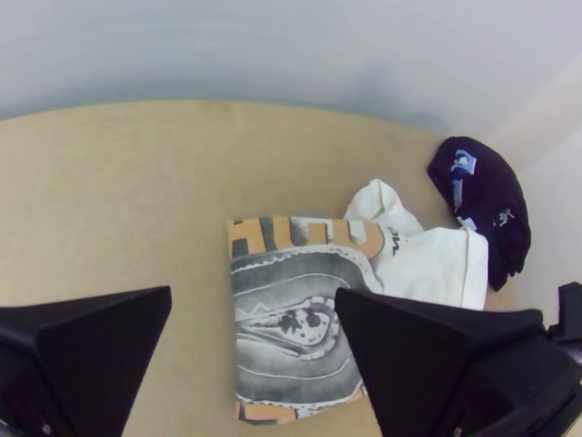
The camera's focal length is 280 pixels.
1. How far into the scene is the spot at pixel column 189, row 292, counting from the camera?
25.3 centimeters.
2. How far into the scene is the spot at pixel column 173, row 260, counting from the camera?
25.8 centimeters.
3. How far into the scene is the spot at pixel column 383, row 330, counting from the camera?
7.4 centimeters.
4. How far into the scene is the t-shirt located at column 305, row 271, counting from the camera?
24.7 centimeters.
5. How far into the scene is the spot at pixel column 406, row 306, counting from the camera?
7.0 centimeters.
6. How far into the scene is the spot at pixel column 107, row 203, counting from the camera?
25.1 centimeters.
